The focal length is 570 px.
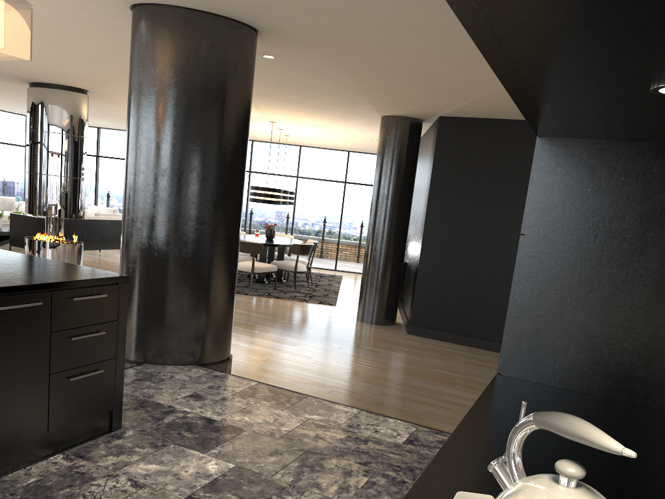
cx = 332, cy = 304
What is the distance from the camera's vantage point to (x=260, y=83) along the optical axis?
623cm

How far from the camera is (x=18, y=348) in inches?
97.3

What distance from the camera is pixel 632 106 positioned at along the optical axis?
1299 mm

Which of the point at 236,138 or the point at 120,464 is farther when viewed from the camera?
the point at 236,138

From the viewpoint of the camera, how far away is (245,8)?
3754 mm

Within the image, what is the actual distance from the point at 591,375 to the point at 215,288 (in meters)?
3.05

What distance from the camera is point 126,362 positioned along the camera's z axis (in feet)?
14.2

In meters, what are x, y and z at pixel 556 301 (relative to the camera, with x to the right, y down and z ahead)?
(0.75, -0.01, 1.91)

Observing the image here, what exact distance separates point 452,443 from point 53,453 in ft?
7.16

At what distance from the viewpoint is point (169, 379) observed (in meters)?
4.00

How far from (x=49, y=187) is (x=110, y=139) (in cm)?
681

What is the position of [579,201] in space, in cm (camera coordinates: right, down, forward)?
(80, -33, 185)

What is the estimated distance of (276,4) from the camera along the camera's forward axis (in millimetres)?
3596

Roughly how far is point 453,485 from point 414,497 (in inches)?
4.3

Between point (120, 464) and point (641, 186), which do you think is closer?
point (641, 186)

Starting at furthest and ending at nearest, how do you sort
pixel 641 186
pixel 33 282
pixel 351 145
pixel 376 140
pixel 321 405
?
pixel 351 145 → pixel 376 140 → pixel 321 405 → pixel 33 282 → pixel 641 186

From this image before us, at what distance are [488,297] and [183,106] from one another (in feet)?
14.3

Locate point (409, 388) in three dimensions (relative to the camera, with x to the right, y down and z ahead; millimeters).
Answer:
(691, 758, 5149)

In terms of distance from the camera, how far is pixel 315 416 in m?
3.63

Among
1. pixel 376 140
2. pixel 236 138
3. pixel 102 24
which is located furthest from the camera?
pixel 376 140

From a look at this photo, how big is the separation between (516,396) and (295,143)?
11.7 m

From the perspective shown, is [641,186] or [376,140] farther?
[376,140]

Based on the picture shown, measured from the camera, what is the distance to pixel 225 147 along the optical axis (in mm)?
4182
